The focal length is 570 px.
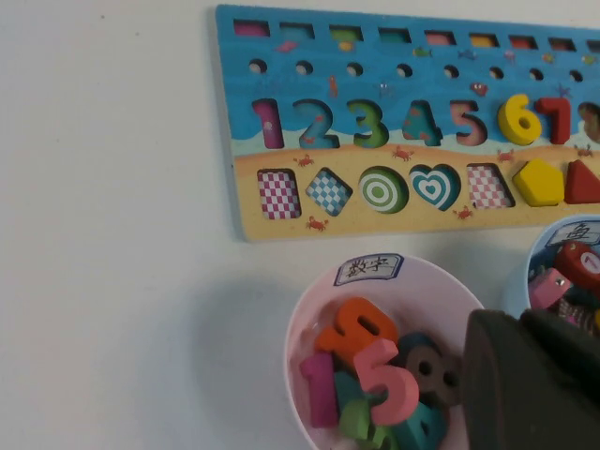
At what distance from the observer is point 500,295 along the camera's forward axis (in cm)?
36.4

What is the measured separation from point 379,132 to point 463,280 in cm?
11.6

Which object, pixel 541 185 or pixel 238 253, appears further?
pixel 541 185

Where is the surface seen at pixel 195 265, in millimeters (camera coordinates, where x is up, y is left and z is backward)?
(-20, 60, -326)

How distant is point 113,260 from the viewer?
0.316m

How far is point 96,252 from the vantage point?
0.315 metres

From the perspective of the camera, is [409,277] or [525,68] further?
[525,68]

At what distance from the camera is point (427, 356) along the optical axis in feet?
1.008

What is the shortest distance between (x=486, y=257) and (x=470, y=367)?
0.901 ft

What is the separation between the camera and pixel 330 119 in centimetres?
38.6

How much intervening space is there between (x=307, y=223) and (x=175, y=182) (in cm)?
8.4

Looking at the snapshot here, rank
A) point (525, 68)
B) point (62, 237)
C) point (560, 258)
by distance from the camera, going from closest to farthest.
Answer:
point (62, 237)
point (560, 258)
point (525, 68)

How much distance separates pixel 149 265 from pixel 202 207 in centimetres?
4.8

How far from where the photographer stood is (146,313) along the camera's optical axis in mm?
308

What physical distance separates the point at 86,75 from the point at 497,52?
12.04 inches

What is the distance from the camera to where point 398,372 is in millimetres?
283

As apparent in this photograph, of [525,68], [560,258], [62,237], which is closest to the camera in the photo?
[62,237]

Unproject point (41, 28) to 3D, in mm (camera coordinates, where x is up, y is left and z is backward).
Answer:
(128, 164, -364)

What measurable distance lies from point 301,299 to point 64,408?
0.127 m

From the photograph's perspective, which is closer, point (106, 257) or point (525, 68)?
point (106, 257)

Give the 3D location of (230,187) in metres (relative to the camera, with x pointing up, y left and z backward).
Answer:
(0.026, 0.044, -0.351)

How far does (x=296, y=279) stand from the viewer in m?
0.337

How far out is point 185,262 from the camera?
32.5 cm
